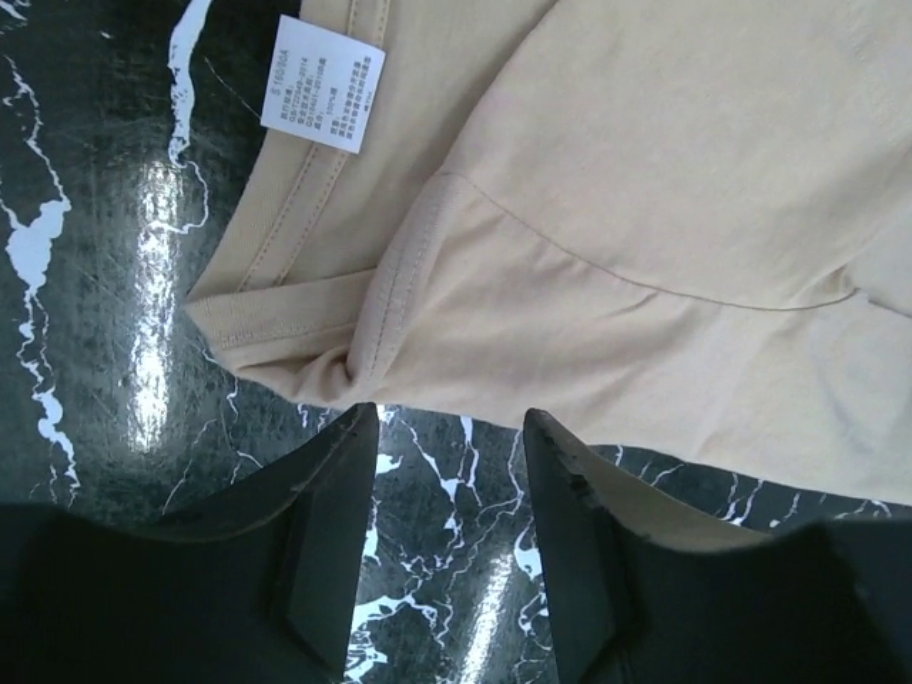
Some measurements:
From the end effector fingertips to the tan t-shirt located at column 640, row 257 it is 12.3 centimeters.
